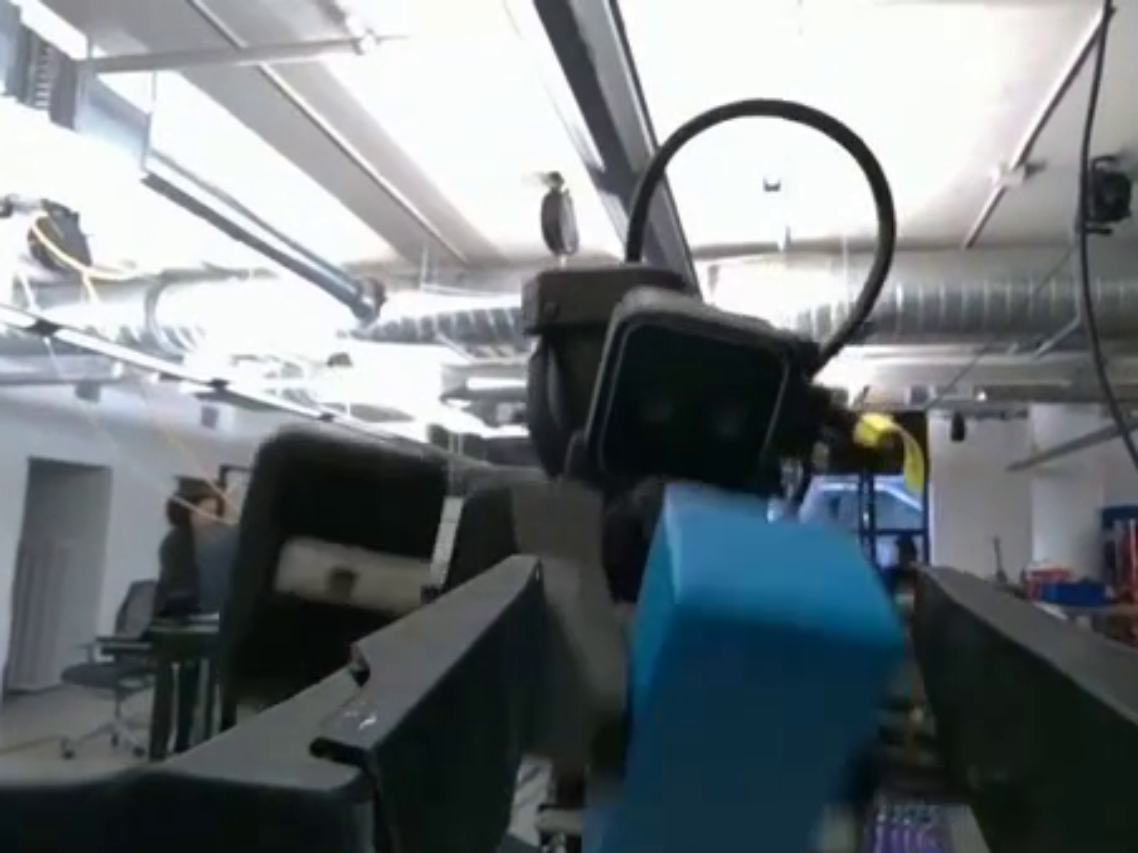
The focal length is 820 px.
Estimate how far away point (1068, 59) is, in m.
3.00
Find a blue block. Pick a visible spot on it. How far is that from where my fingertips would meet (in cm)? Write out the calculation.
Where the fingertips would meet: pixel (744, 603), depth ≈ 11.0 cm
Blue block: pixel (771, 642), depth ≈ 9.8 cm
Forward = object depth - fingertip depth = 9.8 - 11.0 = -1.2 cm
Right of the fingertips ≈ 0.2 cm
Down from the fingertips ≈ 0.3 cm
Distance = sqrt(forward^2 + right^2 + down^2) = sqrt((-1.2)^2 + 0.2^2 + 0.3^2) = 1.3 cm
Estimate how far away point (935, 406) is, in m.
5.44
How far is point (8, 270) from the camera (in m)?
3.75
